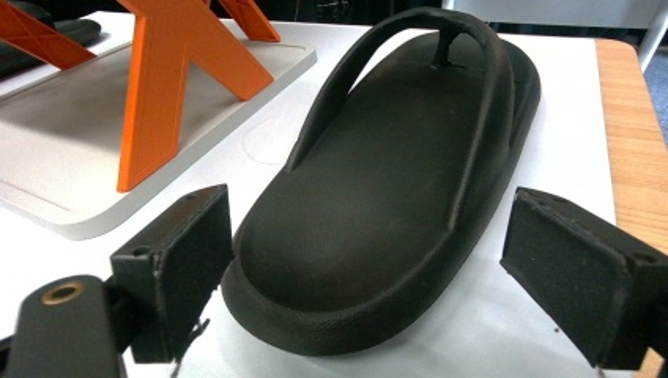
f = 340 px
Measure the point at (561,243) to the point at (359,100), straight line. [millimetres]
158 mm

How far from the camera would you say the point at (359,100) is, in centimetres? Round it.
21 cm

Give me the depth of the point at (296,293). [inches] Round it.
5 in

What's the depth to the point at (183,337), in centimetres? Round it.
7 cm

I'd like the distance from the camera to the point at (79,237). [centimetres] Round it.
18 cm

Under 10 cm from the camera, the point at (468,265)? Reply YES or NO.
NO

